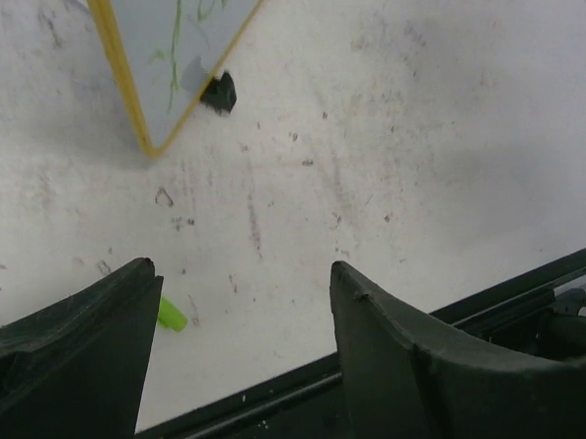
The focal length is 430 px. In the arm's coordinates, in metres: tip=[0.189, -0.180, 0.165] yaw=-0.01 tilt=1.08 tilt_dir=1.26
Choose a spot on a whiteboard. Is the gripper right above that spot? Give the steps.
Whiteboard: at (173, 21)
Spot straight below the gripper: (138, 266)
Gap right in the picture ~ -0.015 m, after correcting for the viewing angle (in raw pixels, the point is right of the landing spot)
Gap up in the picture ~ 0.110 m
Picture right, in the arm's axes = (cos(yaw), sin(yaw)) = (cos(-0.01), sin(-0.01)) = (1.000, -0.010)
Picture up, in the arm's axes = (-sin(yaw), cos(yaw)) = (0.010, 1.000)
Move = gap right * picture right + gap up * picture up = -0.015 * (1.000, -0.010) + 0.110 * (0.010, 1.000) = (-0.014, 0.110) m
Goal = tip + move = (0.189, -0.180) + (-0.014, 0.110) = (0.175, -0.070) m
Distance to move = sqrt((-0.014)**2 + 0.110**2) = 0.111 m
Lined up (within 0.02 m)? 0.111 >= 0.02, so no
